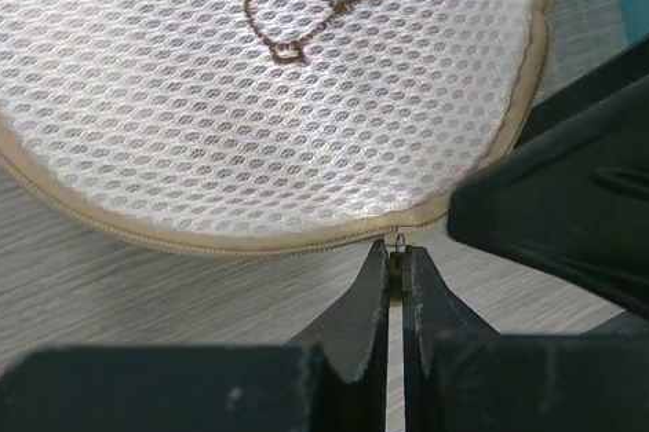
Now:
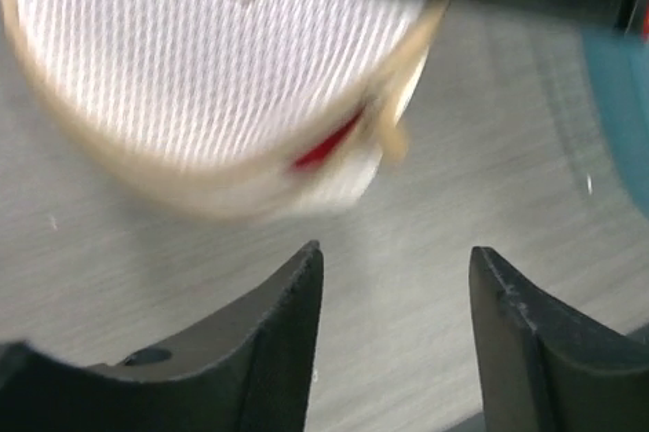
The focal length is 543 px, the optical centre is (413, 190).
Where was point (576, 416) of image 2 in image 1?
on the gripper
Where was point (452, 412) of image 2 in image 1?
hidden
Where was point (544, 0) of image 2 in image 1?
moved
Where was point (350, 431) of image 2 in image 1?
hidden
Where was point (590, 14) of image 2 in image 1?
moved
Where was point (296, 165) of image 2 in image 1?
moved
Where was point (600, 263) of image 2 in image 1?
hidden
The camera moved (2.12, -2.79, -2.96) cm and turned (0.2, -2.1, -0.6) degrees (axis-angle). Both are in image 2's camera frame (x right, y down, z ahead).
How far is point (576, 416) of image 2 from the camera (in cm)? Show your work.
Same point in image 1: it moves with the camera, so can't triangulate
Depth by eye: about 6.2 cm
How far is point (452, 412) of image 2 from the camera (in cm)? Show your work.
Same point in image 1: hidden, so can't triangulate
Depth by eye: about 30.0 cm
